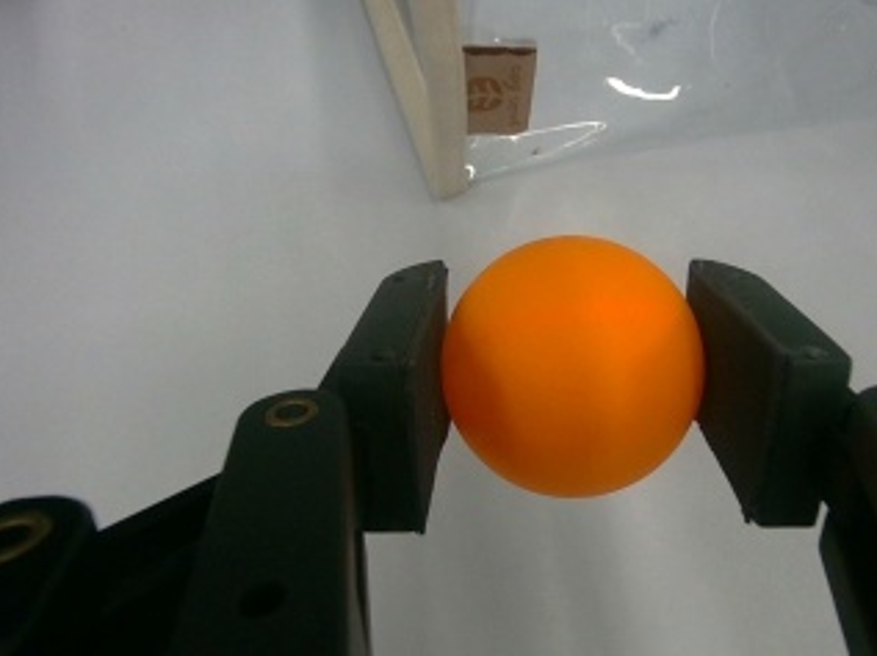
Input: For the orange ball to come early in a sideways sweep across the picture, which side should the sweep start on, right or left?
(A) left
(B) right
Output: (B) right
Input: Pulling the orange ball toward the side edge of the photo it's closest to: right or left?
(A) right
(B) left
Output: (A) right
